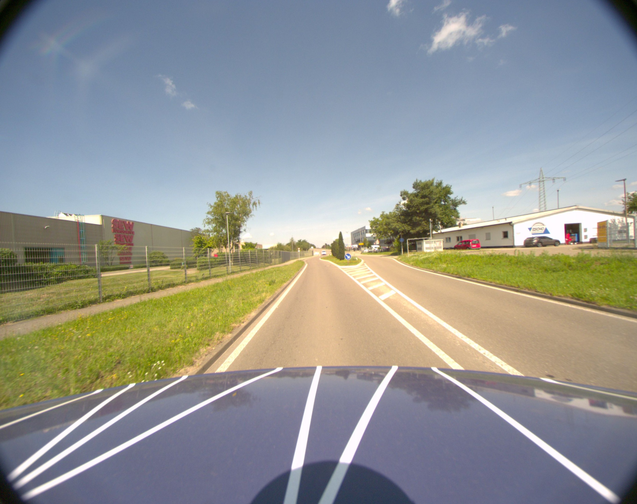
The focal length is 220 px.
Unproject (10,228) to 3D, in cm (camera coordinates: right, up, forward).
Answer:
(-4597, 387, 3331)

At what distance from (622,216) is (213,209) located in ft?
201

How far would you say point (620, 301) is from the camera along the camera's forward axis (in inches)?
193

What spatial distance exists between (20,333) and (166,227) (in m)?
77.3

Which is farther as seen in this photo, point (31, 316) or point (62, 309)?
point (62, 309)

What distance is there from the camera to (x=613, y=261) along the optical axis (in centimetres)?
688

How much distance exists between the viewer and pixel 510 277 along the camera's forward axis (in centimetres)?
828

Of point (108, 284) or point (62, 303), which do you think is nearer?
point (62, 303)

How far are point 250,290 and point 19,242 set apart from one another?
1972 inches

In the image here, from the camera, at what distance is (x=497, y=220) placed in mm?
45603

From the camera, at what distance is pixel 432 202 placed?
35.6m

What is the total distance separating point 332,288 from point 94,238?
59.8 meters

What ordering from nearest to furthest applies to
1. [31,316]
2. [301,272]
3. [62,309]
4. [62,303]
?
[31,316] < [62,309] < [62,303] < [301,272]

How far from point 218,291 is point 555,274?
12228 mm

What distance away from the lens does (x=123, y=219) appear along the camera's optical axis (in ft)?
176

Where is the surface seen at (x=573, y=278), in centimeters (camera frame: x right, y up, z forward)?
(764, -72, 673)

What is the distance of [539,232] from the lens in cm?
3528

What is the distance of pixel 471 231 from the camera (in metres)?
44.2

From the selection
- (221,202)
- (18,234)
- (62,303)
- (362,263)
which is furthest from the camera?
(18,234)

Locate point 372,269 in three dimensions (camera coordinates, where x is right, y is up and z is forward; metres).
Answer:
(4.15, -1.16, 17.63)

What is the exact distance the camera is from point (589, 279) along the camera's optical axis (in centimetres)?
638

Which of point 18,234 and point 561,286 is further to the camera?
point 18,234

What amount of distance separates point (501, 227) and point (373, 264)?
97.5ft
